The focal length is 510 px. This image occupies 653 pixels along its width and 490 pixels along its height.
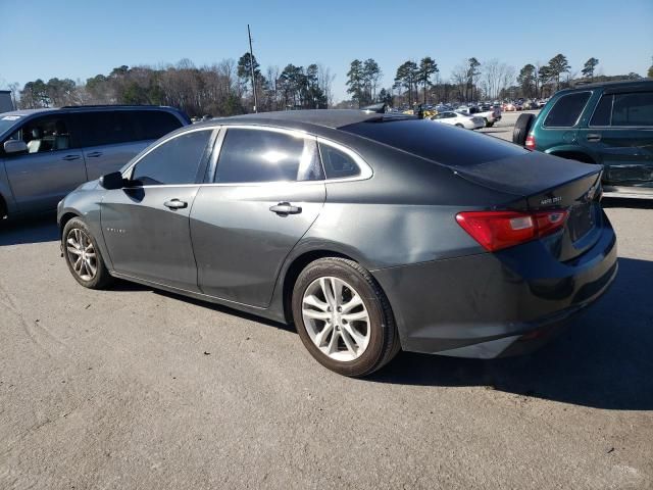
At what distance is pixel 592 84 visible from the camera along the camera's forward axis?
7.68 meters

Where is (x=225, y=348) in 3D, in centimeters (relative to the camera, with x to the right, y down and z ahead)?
(-72, 74, 362)

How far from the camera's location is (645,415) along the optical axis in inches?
102

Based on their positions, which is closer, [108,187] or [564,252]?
[564,252]

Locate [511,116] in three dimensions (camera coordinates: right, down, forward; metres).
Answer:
(21.45, -14.83, 58.81)

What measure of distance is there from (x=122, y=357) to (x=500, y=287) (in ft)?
8.49

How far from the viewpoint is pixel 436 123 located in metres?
3.92

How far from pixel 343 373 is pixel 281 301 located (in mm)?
629

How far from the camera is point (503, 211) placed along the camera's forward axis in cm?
255

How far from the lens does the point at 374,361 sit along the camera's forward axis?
9.70ft

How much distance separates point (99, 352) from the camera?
3664 mm

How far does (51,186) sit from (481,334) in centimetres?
819

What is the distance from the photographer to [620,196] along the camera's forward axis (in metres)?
7.24

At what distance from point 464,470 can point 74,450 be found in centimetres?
192

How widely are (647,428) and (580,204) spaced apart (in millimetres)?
1237

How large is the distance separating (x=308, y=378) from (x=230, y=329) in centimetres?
102

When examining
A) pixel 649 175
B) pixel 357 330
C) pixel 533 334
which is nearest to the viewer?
pixel 533 334

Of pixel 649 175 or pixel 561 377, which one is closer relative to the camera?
pixel 561 377

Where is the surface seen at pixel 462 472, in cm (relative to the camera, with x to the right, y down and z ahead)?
(61, 102, 228)

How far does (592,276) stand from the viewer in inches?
111

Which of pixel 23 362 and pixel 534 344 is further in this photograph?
pixel 23 362

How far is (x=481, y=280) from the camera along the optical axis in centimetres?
256

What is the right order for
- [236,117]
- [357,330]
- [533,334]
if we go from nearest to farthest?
[533,334], [357,330], [236,117]
